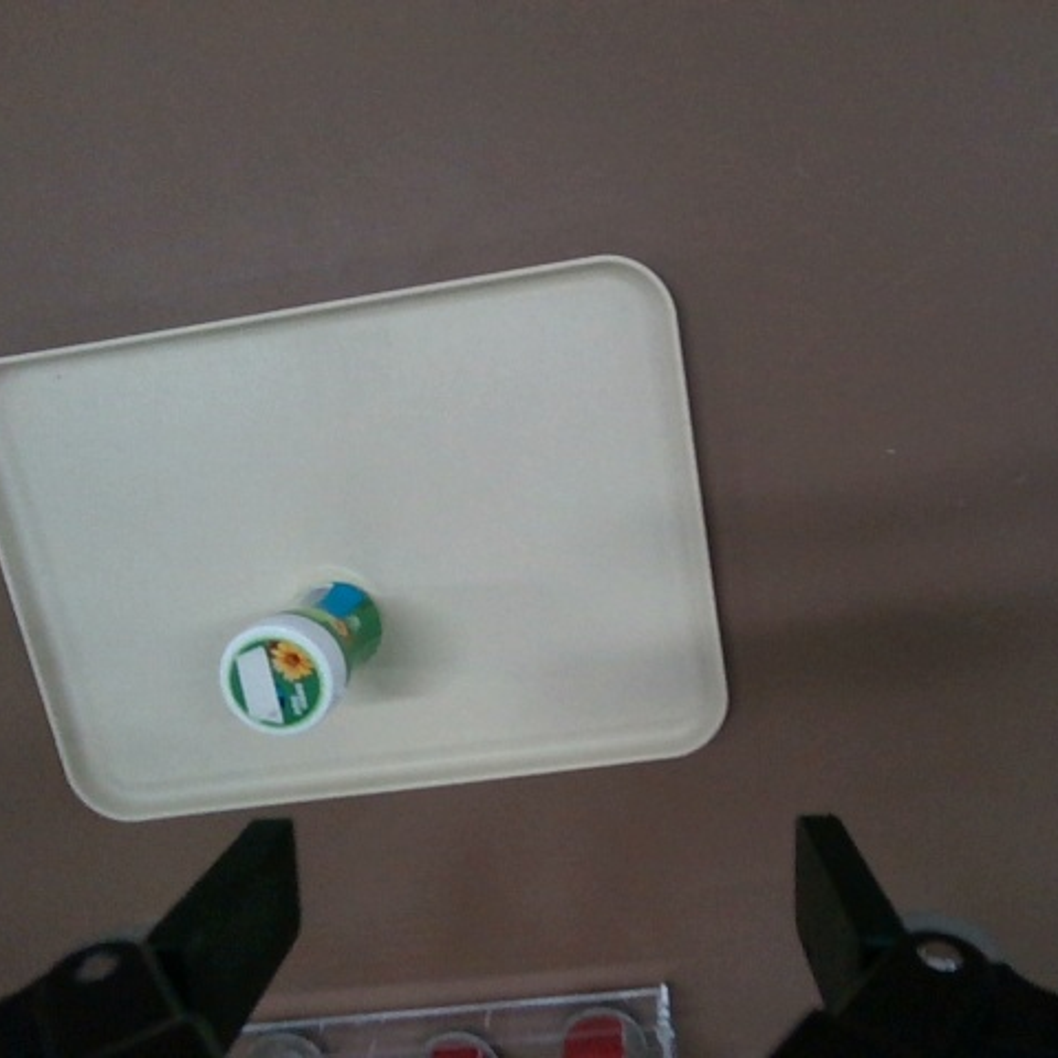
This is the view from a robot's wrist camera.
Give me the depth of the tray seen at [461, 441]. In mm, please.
445 mm
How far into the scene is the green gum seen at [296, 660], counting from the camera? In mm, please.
386 mm
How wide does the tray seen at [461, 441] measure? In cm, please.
27.2 cm
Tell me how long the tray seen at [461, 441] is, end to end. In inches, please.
15.2 in
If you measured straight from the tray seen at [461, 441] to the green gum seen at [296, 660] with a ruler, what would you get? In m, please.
0.138 m
